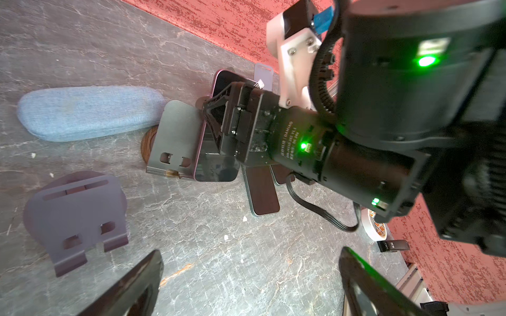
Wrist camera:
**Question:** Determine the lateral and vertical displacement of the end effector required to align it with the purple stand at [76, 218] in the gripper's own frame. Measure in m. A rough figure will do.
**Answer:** 0.16 m to the left and 0.04 m down

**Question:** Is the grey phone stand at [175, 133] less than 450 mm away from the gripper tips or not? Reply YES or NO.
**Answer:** YES

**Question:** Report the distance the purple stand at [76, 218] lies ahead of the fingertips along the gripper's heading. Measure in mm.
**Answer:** roughly 65 mm

